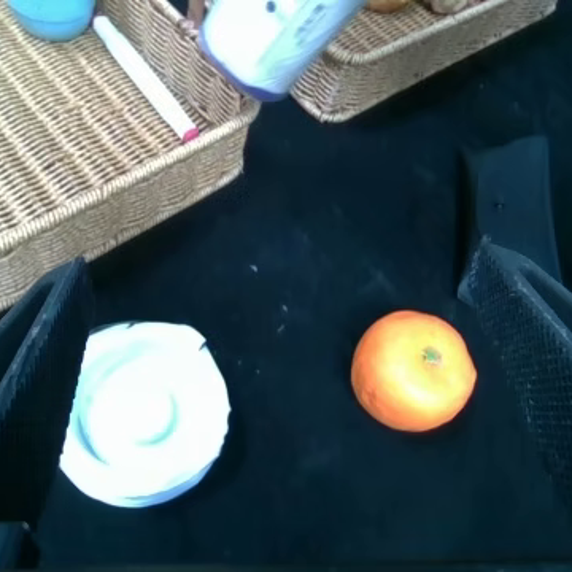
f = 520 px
The white pen is how far from the camera?
1) 72.5cm 2) 41.8cm 3) 24.1cm

2

What width must the gripper clear to close on the orange?
1) 15.7cm 2) 7.3cm

2

I'd like to know the distance between the orange at [413, 371] and the white pen at [143, 80].
1) 14.5cm 2) 30.5cm

2

Depth of the orange from the viewer?
1) 58.1cm 2) 30.4cm

2

